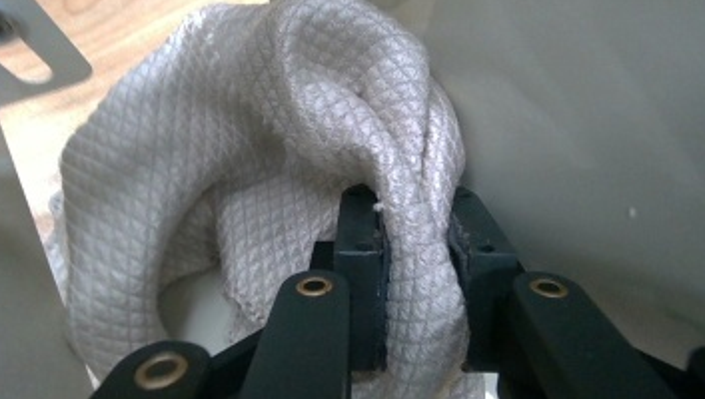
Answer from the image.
sensor-to-point at (478, 364) distance (cm) ... 8.1
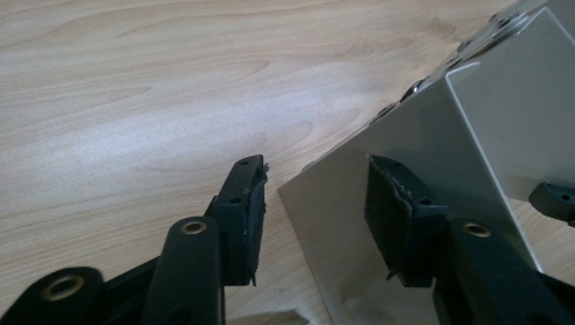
sensor-to-point at (38, 38) distance (cm) ... 20.6
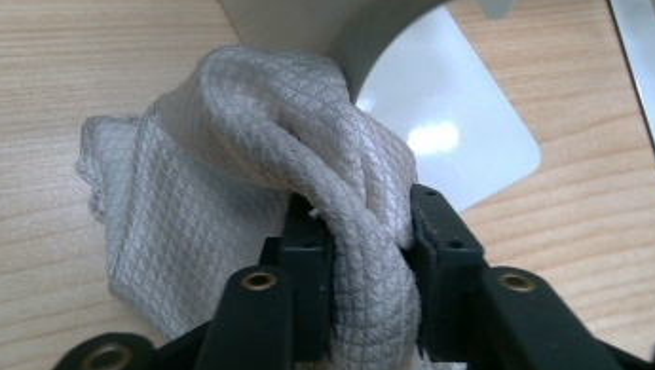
sensor-to-point at (369, 369) distance (cm) ... 8.2
